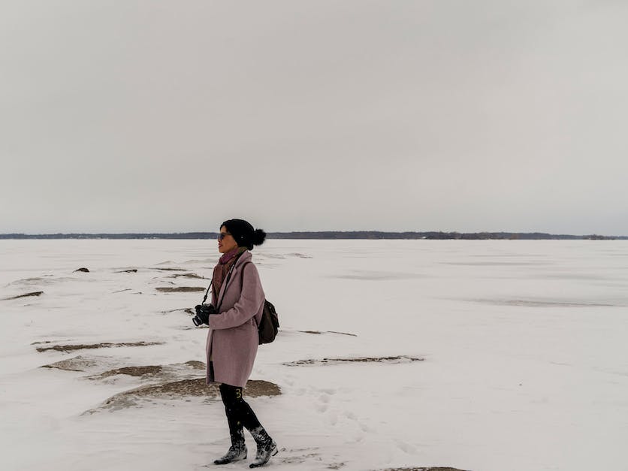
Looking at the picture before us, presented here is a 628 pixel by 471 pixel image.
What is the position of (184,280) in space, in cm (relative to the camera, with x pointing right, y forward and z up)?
(-579, 2353, -202)

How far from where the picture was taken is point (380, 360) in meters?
9.69

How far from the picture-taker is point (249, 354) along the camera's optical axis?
14.7 ft

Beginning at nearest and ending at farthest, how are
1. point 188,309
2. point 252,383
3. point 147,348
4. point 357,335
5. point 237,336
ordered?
point 237,336, point 252,383, point 147,348, point 357,335, point 188,309

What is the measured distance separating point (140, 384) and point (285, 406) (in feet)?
7.58

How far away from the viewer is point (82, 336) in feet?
37.0

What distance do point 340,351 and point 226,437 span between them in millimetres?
5067

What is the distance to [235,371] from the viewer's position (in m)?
4.43

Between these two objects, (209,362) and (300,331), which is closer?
(209,362)

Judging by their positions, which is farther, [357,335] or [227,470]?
[357,335]

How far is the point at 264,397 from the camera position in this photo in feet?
23.4

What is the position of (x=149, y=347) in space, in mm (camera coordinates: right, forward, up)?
(-3229, 10307, -2211)

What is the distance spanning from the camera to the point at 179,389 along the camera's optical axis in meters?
7.07

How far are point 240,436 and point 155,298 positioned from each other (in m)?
13.6

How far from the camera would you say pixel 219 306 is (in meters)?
4.49

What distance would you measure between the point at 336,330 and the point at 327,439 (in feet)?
24.0

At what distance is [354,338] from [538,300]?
10.6m

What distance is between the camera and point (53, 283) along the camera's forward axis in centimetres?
2110

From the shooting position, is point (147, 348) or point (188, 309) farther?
point (188, 309)

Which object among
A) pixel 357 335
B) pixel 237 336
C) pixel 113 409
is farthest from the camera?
pixel 357 335

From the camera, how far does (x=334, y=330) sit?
13110 mm

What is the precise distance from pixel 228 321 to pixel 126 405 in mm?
2961

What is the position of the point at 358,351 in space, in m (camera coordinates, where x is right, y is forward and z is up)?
(0.85, 10.44, -2.25)
